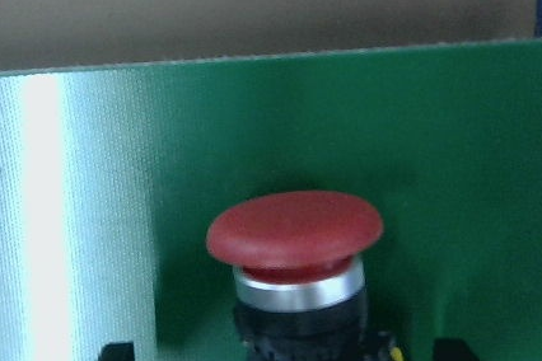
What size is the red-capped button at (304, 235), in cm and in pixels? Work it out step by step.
Real size ≈ 4.0 cm
Endpoints: (208, 247), (382, 226)
Size in pixels = √((382 − 208)² + (247 − 226)²) = 175 px
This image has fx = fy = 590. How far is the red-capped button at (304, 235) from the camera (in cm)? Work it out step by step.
Depth = focal length × real size ÷ size in pixels = 590 × 4.0 ÷ 175 = 13.5 cm
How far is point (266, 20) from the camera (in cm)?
21.4
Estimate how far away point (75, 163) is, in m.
0.15
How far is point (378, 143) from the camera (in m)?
0.15
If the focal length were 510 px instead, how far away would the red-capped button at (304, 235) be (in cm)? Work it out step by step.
Depth = focal length × real size ÷ size in pixels = 510 × 4.0 ÷ 175 = 11.7 cm
